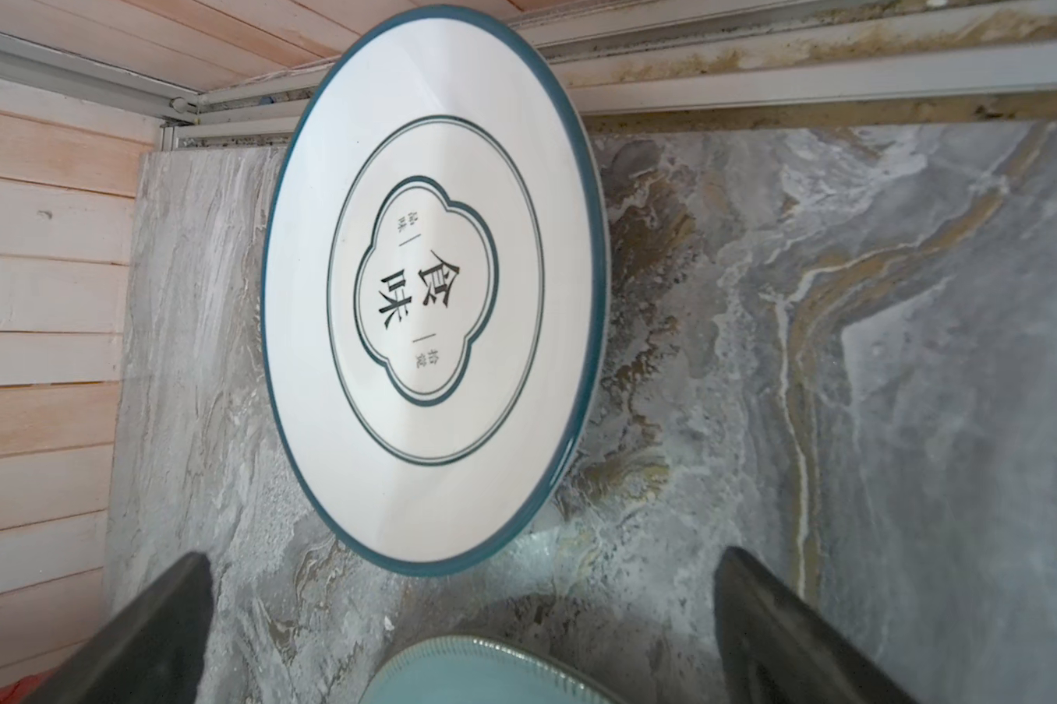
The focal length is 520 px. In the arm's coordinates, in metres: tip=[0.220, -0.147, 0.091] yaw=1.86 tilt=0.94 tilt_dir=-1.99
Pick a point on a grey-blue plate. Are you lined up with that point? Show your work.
Grey-blue plate: at (468, 697)
Spot straight below the gripper: (655, 484)
Offset right in the picture ≈ -0.056 m
Offset up in the picture ≈ -0.069 m
Picture right, in the arm's axes = (cos(yaw), sin(yaw)) = (cos(1.86), sin(1.86)) = (-0.285, 0.958)
Picture up, in the arm's axes = (-sin(yaw), cos(yaw)) = (-0.958, -0.285)
Move = offset right × picture right + offset up × picture up = -0.056 × (-0.285, 0.958) + (-0.069) × (-0.958, -0.285) = (0.082, -0.034) m
Target = tip + move = (0.220, -0.147) + (0.082, -0.034) = (0.302, -0.181) m
Length of the move = √(0.082² + (-0.034)²) = 0.089 m
Lined up (within 0.02 m)? 0.089 ≥ 0.02, so no
